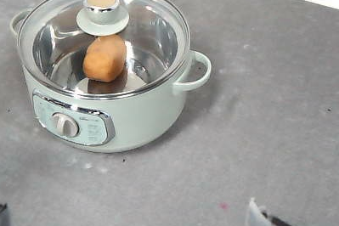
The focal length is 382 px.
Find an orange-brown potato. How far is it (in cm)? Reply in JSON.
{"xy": [104, 59], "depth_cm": 56.2}
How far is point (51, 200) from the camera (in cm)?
53.4
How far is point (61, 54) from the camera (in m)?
0.615
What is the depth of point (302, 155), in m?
0.574
